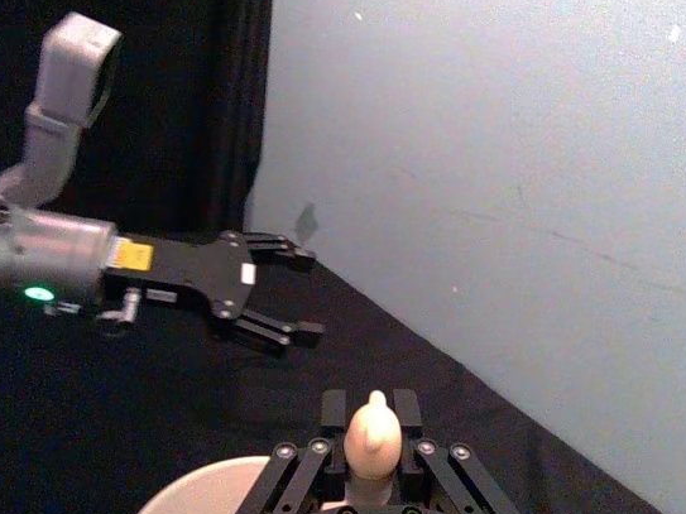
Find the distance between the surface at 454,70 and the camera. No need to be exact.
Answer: Approximately 0.56 m.
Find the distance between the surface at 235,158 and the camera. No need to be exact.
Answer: Approximately 0.94 m.
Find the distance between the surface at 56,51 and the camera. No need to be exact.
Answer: Approximately 0.22 m.
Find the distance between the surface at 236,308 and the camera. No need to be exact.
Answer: Approximately 0.33 m.
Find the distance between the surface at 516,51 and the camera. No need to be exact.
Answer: Approximately 0.49 m.
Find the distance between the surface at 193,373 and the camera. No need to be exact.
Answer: Approximately 0.46 m.
